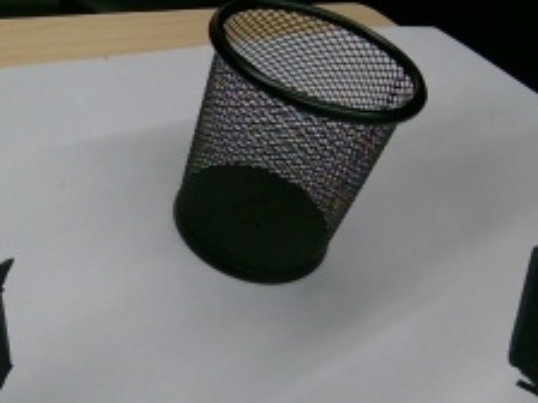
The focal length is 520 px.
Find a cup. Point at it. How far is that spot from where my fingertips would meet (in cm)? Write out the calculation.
Where the fingertips would meet: at (272, 273), depth ≈ 11.2 cm
Cup: at (337, 85), depth ≈ 24.2 cm
Ahead = object depth − fingertip depth = 24.2 − 11.2 = 13.0 cm
Right of the fingertips ≈ 4.2 cm
Down from the fingertips ≈ -8.5 cm
Total distance = √(ahead² + right² + down²) = √(13.0² + 4.2² + (-8.5)²) = 16.1 cm
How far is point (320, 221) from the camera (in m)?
0.23
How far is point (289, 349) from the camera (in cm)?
22.9
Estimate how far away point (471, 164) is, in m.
0.38
